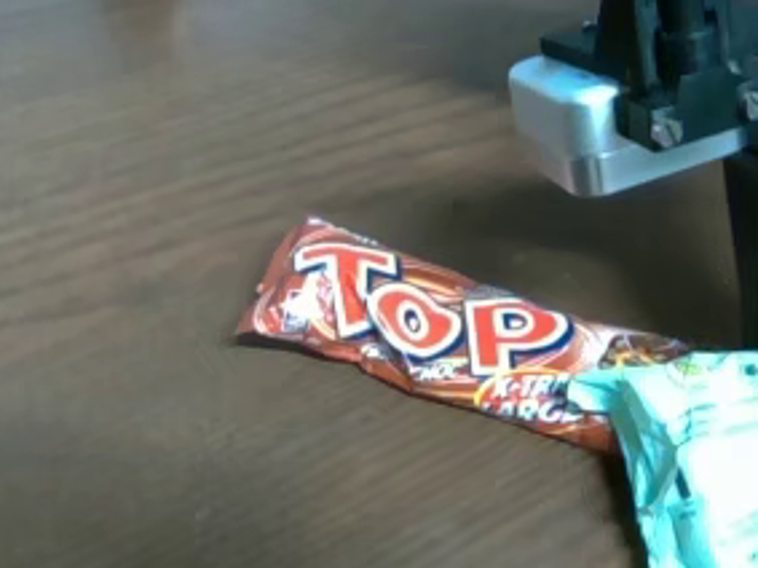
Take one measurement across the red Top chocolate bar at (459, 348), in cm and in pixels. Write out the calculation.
True size: about 3.9 cm
Edge pixels: (442, 400), (481, 286)
Apparent size = sqrt((481 - 442)^2 + (400 - 286)^2) = 120 px
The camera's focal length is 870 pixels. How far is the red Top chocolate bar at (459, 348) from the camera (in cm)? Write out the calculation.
Depth = focal length * true size / apparent size = 870 * 3.9 / 120 = 28.3 cm
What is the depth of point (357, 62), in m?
0.40
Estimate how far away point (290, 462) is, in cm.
25.8
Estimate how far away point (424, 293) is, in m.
0.27
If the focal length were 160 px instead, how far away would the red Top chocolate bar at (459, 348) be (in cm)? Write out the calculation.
Depth = focal length * true size / apparent size = 160 * 3.9 / 120 = 5.2 cm
